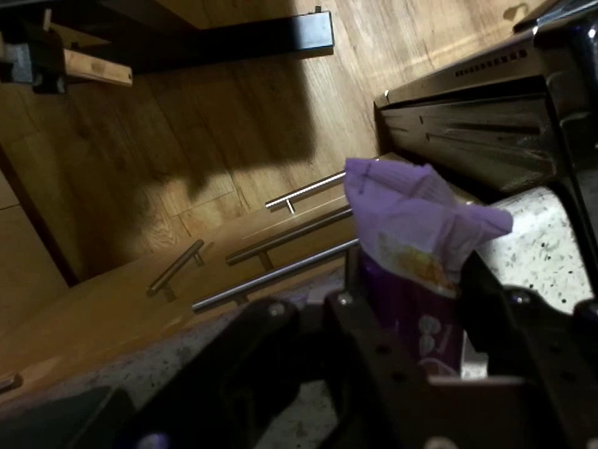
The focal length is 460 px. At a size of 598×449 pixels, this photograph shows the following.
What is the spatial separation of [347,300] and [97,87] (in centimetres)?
114.9

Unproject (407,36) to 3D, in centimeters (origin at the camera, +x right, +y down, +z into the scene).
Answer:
(25.1, -43.4, 104.4)

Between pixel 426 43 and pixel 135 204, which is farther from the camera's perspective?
pixel 135 204

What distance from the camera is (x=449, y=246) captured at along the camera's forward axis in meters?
0.147

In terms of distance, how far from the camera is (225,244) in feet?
2.338

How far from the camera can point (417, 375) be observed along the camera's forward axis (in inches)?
3.45

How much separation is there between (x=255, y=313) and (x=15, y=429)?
226 mm

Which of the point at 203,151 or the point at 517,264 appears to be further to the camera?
the point at 203,151

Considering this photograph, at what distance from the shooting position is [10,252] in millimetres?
1003

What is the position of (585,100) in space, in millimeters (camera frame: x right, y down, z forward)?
(126, -55, 195)

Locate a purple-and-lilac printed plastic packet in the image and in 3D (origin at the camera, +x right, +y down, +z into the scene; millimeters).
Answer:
(410, 239), at (36, 5, 146)

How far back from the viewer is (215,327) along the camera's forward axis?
0.277m

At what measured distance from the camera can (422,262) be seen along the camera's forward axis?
0.146m

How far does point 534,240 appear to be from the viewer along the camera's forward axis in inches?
9.78

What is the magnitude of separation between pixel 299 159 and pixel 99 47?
50.9 centimetres

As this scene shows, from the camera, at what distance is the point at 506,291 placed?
0.128 m

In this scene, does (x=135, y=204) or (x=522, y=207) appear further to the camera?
(x=135, y=204)

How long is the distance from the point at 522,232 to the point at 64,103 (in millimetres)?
1143
